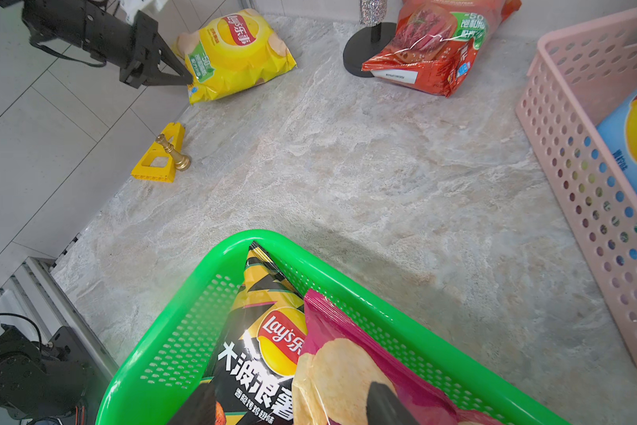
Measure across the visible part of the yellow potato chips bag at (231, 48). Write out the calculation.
Physical span ≈ 14.5 cm
Endpoints: (220, 17), (245, 88)
Span in the image = √((245 - 220)² + (88 - 17)²) = 75 px
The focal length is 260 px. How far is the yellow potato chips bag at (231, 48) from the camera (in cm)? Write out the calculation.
Depth = focal length · physical span / span in the image = 260 · 14.5 / 75 = 50.3 cm
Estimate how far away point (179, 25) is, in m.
0.56
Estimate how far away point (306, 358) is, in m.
0.19
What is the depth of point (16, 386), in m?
0.30
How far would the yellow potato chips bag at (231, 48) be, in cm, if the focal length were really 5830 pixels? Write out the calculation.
Depth = focal length · physical span / span in the image = 5830 · 14.5 / 75 = 1127.1 cm
